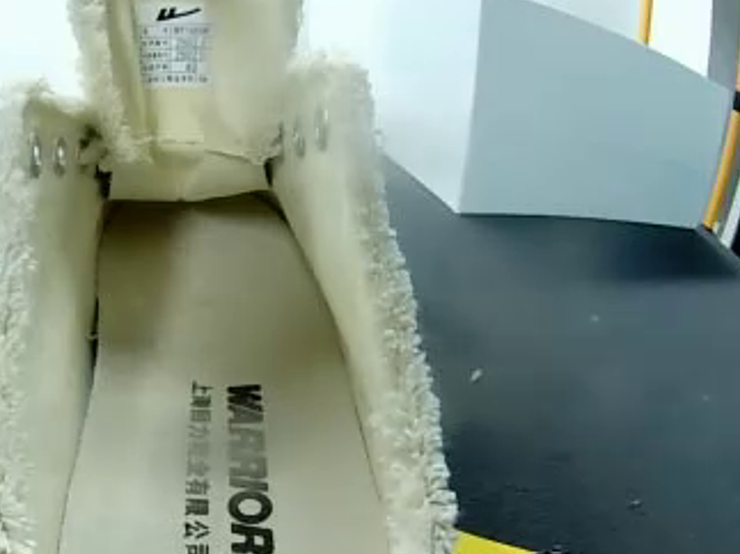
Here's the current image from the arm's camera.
I'm checking: pixel (21, 72) further than 0.66 m from the camera? (Y/N)
Answer:
Y
I'm checking: the cream insole at pixel (221, 525) further than 0.2 m from the camera? (Y/N)
Answer:
N
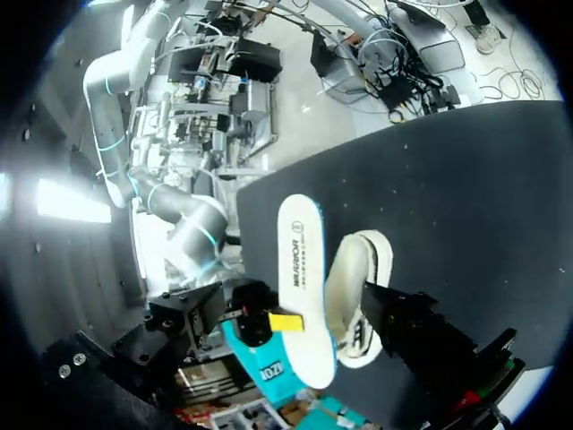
I'm checking: the insole at pixel (304, 269) further than 0.4 m from the camera? (Y/N)
Answer:
N
I'm checking: pixel (270, 353) further than 0.6 m from the camera? (Y/N)
Answer:
N
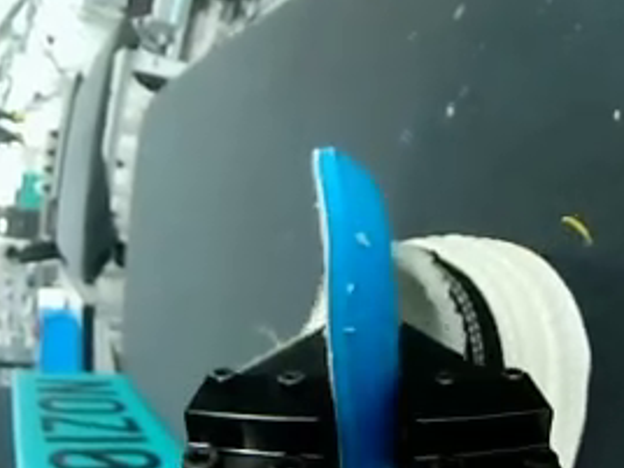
I'm checking: pixel (385, 313) further than 0.06 m from the camera? (Y/N)
Answer:
Y
I'm checking: the insole at pixel (352, 329) further than 0.2 m from the camera? (Y/N)
Answer:
N
